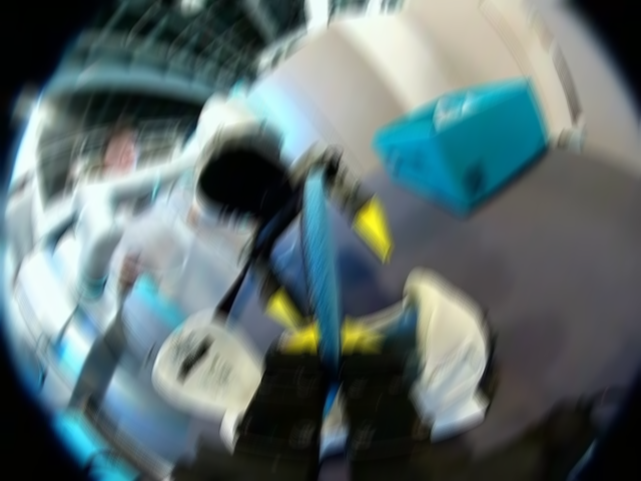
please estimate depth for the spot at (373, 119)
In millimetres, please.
About 1424 millimetres
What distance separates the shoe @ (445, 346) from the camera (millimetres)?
About 81 millimetres
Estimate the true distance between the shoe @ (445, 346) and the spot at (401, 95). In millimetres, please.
About 1648 millimetres
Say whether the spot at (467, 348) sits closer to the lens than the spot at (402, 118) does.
Yes
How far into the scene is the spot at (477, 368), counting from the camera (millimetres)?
About 84 millimetres
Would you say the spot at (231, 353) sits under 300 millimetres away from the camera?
Yes
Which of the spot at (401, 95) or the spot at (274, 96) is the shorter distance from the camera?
The spot at (401, 95)
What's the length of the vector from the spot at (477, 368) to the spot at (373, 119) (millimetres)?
About 1724 millimetres
